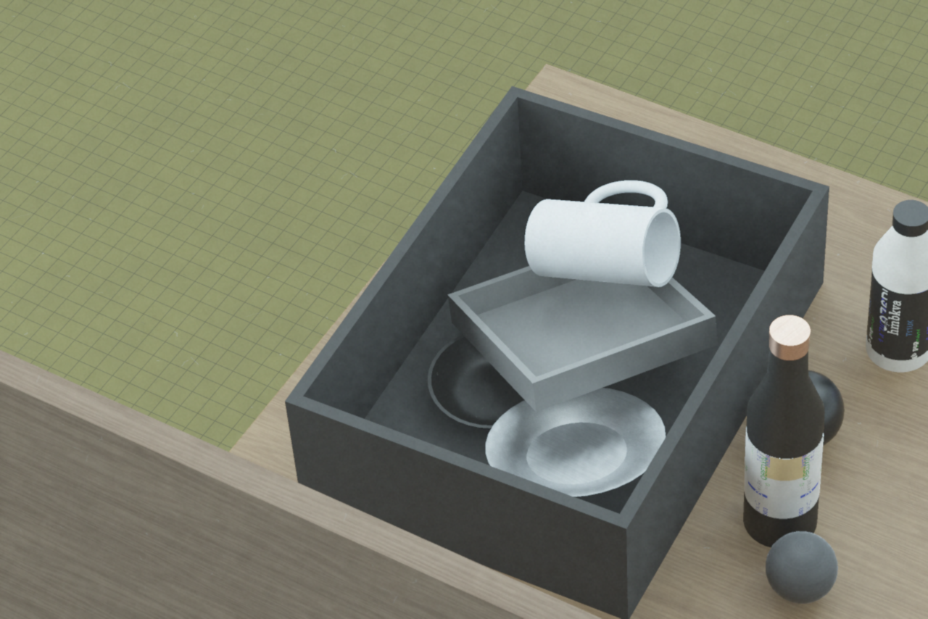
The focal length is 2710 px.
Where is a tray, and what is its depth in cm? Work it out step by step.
Pixel: (578, 331)
Opposite edges: (484, 356), (680, 284)
Apparent size = √((680 - 484)² + (356 - 284)²) = 209 px
Real size ≈ 17.7 cm
Distance = focal length · real size / apparent size = 2710 · 17.7 / 209 = 229.5 cm
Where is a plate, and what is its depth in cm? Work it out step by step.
Pixel: (578, 442)
Opposite edges: (487, 458), (664, 430)
Apparent size = √((664 - 487)² + (458 - 430)²) = 179 px
Real size ≈ 14.6 cm
Distance = focal length · real size / apparent size = 2710 · 14.6 / 179 = 221.0 cm
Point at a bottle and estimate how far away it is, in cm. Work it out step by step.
Pixel: (784, 440)
Opposite edges: (746, 430), (822, 433)
Apparent size = √((822 - 746)² + (433 - 430)²) = 76 px
Real size ≈ 5.9 cm
Distance = focal length · real size / apparent size = 2710 · 5.9 / 76 = 210.4 cm
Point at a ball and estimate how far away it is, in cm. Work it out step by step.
Pixel: (801, 567)
Opposite edges: (765, 567), (837, 567)
Apparent size = 837 - 765 = 72 px
Real size ≈ 5.6 cm
Distance = focal length · real size / apparent size = 2710 · 5.6 / 72 = 210.8 cm
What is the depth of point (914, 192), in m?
3.275
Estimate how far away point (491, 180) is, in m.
2.386
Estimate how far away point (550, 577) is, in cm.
215.0
